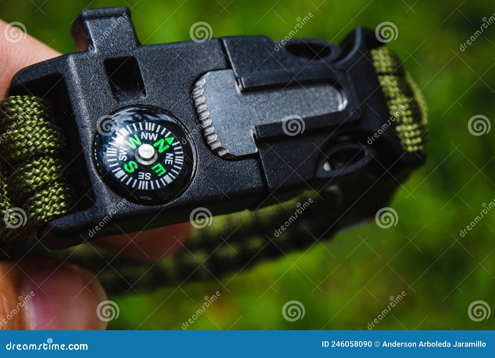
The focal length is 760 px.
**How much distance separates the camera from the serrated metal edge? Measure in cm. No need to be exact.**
About 12cm

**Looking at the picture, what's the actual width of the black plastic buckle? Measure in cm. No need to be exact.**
About 3cm

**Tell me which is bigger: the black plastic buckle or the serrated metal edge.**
The black plastic buckle

